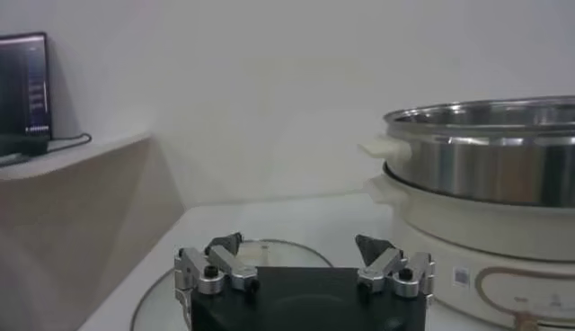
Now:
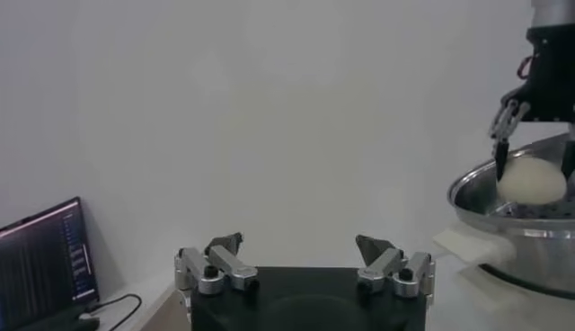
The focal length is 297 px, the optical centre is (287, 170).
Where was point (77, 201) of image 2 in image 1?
[43, 37]
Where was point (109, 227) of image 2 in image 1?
[73, 73]
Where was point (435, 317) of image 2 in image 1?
[344, 224]
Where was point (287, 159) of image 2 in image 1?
[264, 59]
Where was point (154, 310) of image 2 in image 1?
[101, 150]
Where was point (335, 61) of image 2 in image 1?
out of view
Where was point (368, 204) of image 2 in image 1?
[325, 125]
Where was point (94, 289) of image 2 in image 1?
[48, 126]
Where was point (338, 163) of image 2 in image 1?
[309, 77]
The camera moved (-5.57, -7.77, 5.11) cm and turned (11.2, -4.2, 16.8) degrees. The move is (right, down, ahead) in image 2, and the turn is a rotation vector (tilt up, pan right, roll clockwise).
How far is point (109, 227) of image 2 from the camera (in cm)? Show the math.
Match in image 1: (73, 73)
Lens distortion: small
With the camera's turn undone = (73, 73) rotated by (-11.2, 4.2, -16.8) degrees = (99, 194)
Disparity in y = 194 − 227 = -33 px
Pixels from centre = 194 − 170 = 24 px
Depth = (focal length × move down − pixels from centre × move ahead) / disparity = (297 × (-7.77) − 24 × 5.11) / (-33) = (-2307.69 − 122.64) / (-33) = -2430.33 / (-33) = 73.6 cm
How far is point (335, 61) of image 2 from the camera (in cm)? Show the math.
Match in image 1: out of view, so can't triangulate
Estimated depth ≈ 65.2 cm
